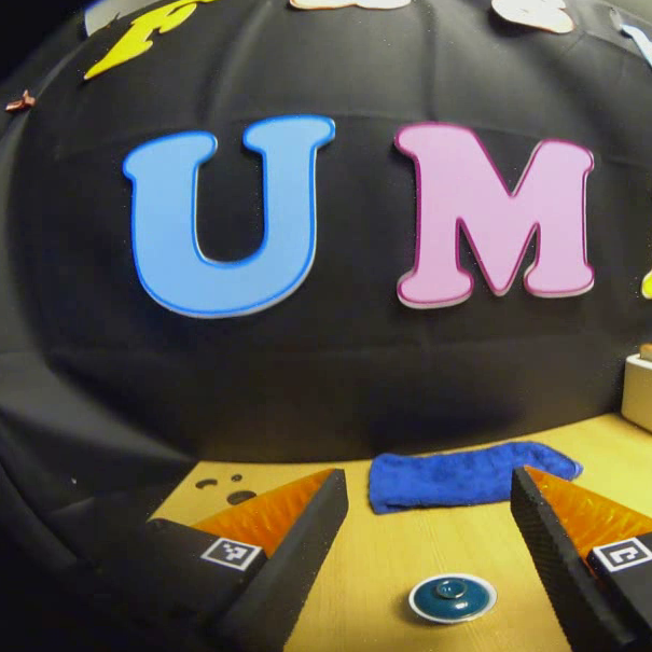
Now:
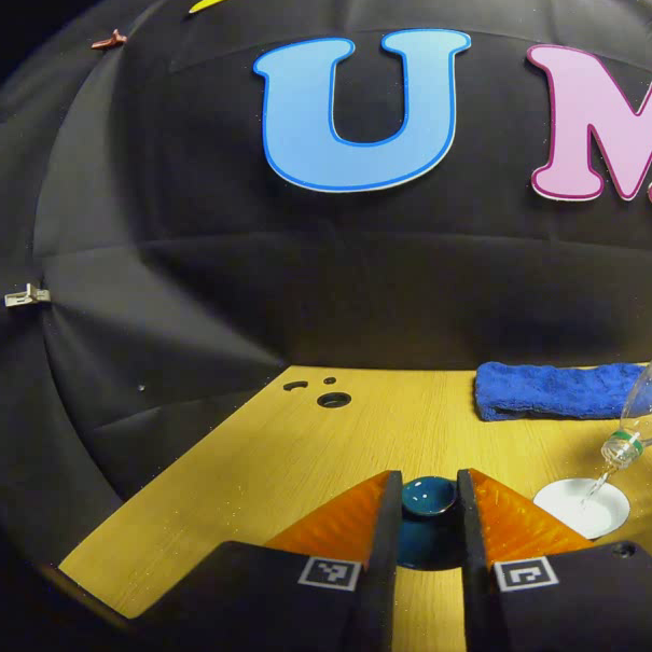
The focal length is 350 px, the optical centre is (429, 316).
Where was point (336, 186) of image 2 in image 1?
[205, 311]
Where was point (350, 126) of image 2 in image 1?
[214, 242]
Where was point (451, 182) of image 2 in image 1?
[317, 298]
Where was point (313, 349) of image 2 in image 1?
[218, 447]
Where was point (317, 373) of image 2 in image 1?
[225, 470]
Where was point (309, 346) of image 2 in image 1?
[214, 444]
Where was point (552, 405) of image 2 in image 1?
[439, 498]
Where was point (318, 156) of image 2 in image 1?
[185, 277]
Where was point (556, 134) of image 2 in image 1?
[422, 234]
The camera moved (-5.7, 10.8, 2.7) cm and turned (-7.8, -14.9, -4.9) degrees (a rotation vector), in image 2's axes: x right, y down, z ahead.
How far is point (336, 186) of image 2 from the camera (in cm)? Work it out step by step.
In image 1: (205, 311)
Lens distortion: too large to triangulate
Depth by eye ≈ 43.8 cm
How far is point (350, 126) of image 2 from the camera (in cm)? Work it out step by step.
In image 1: (214, 242)
Lens distortion: too large to triangulate
Depth by eye ≈ 40.9 cm
